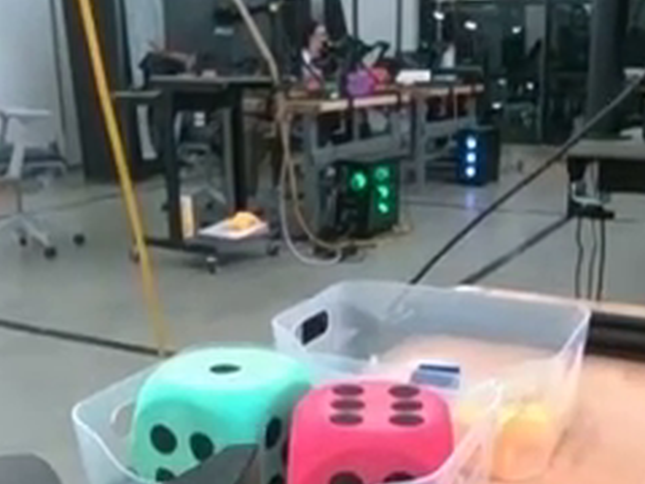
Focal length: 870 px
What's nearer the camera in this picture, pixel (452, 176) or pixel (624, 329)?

That would be pixel (624, 329).

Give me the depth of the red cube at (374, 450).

Approximately 0.39 meters.

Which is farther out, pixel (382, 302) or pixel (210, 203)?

Looks like pixel (210, 203).

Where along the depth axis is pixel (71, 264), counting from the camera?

Pixel (71, 264) sits about 4.58 meters away.

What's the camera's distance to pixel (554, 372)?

I'd estimate 0.54 meters.

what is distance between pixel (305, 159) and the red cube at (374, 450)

Around 4.49 meters, point to point.

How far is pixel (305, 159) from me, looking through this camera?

Maybe 4.85 meters.

